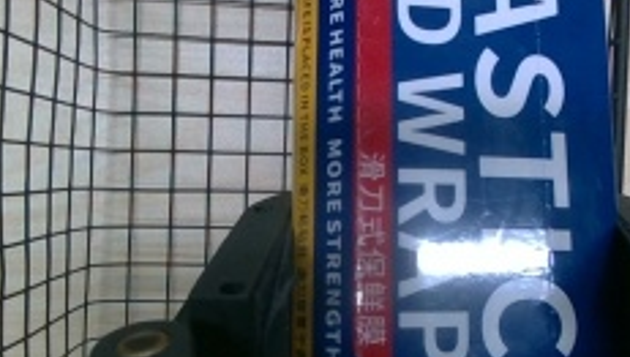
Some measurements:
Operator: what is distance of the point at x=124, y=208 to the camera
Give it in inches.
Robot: Roughly 8.4 in.
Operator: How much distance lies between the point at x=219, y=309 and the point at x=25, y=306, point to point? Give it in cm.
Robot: Roughly 12.3 cm.
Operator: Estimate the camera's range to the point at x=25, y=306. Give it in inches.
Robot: Roughly 6.7 in.
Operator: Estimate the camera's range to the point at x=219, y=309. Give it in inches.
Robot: Roughly 2.8 in.
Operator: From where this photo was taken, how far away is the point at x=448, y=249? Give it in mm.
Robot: Roughly 74 mm.
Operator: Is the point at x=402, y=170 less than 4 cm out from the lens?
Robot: Nope.
